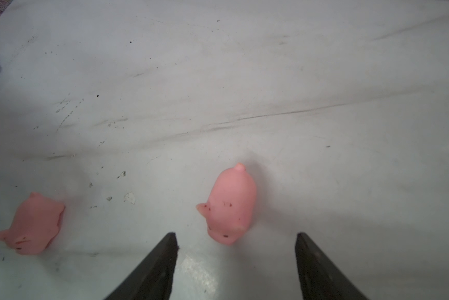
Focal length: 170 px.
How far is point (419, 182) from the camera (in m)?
0.106
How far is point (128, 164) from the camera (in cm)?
16.5
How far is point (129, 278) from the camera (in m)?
0.067
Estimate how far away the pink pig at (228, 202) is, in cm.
10.2
